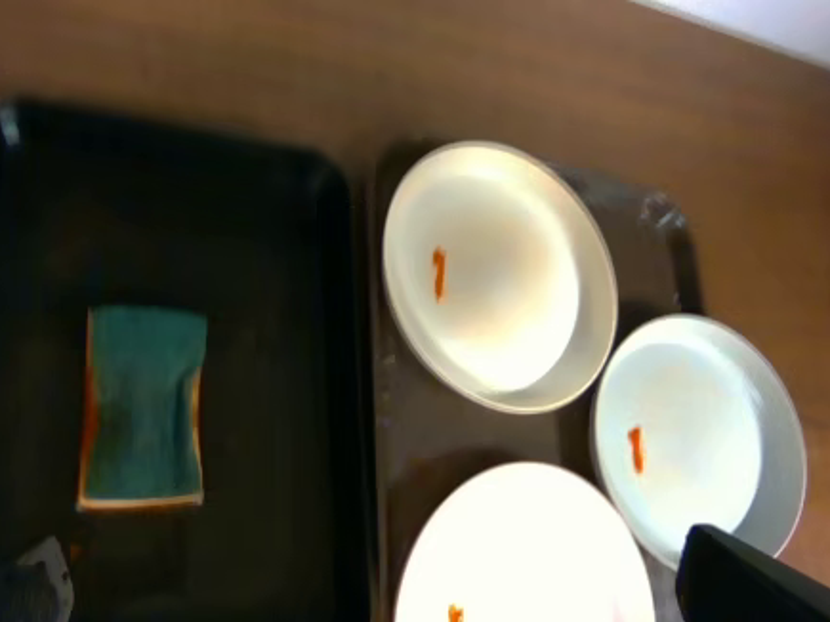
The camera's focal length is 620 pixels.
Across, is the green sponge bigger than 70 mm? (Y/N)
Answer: N
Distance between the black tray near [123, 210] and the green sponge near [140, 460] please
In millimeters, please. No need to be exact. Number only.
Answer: 140
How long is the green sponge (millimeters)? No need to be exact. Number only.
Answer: 94
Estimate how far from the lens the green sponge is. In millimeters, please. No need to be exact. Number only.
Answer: 286
